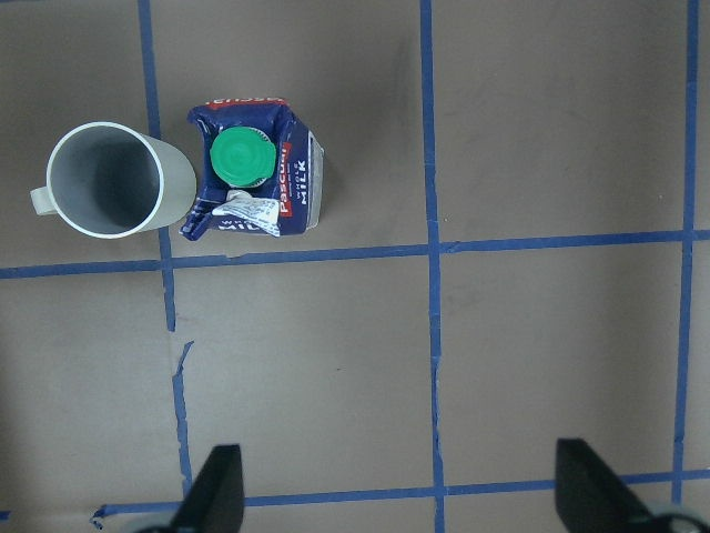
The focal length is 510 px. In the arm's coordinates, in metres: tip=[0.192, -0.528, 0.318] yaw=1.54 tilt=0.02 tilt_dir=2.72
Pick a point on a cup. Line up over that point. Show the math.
Cup: pixel (119, 182)
Spot straight below the gripper: (368, 304)
Gap right in the picture ≈ -0.222 m
Gap up in the picture ≈ 0.114 m
Picture right, in the arm's axes = (cos(yaw), sin(yaw)) = (cos(1.54), sin(1.54)) = (0.031, 1.000)
Picture up, in the arm's axes = (-sin(yaw), cos(yaw)) = (-1.000, 0.031)
Move = gap right × picture right + gap up × picture up = -0.222 × (0.031, 1.000) + 0.114 × (-1.000, 0.031) = (-0.121, -0.218) m
Target = tip + move = (0.192, -0.528) + (-0.121, -0.218) = (0.071, -0.746) m
Length of the move = √((-0.121)² + (-0.218)²) = 0.249 m
Lined up before moving (within 0.02 m)? 0.249 ≥ 0.02, so no
